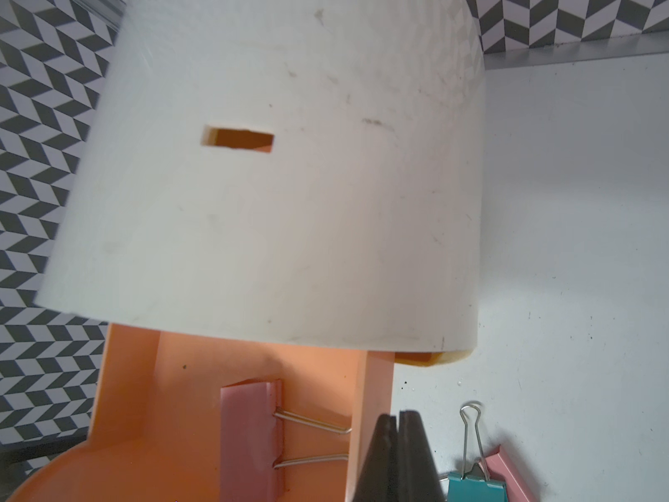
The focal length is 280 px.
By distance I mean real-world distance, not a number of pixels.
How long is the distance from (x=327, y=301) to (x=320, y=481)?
9.6 cm

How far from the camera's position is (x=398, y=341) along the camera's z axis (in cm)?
8.5

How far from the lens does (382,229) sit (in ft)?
0.29

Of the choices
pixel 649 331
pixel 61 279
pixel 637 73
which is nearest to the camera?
pixel 61 279

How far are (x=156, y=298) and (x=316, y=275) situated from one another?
0.04m

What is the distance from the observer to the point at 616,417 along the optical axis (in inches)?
7.27

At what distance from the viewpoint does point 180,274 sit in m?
0.09

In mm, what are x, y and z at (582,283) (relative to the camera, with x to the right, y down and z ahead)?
(214, 26, 213)

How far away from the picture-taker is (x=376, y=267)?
8.6cm

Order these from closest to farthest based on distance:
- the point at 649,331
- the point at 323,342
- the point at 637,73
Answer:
the point at 323,342
the point at 649,331
the point at 637,73

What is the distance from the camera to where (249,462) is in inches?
5.17

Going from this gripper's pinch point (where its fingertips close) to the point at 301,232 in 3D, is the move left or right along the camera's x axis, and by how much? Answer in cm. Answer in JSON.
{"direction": "left", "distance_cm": 2.8}

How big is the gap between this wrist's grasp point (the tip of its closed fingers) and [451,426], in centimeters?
20.8

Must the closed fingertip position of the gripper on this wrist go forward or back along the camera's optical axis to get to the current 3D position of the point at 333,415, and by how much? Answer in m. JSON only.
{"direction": "forward", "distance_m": 0.038}

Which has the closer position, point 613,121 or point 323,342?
point 323,342

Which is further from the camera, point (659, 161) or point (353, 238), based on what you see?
point (659, 161)

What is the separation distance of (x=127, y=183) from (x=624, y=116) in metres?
0.36

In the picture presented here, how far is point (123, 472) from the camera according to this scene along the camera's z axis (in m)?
0.17

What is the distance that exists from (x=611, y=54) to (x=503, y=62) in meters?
0.10

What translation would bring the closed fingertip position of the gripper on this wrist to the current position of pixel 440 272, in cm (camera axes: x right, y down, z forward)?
(2.1, -4.6, 0.9)

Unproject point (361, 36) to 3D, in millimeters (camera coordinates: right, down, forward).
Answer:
(10, -68, 97)

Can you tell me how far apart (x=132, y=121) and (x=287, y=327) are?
0.09 metres

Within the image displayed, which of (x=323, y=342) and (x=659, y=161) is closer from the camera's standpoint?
(x=323, y=342)

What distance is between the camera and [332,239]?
0.276ft

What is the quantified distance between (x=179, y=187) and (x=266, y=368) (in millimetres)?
98

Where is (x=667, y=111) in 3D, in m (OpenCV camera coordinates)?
(0.285, -0.113, 0.205)

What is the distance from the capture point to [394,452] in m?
0.07
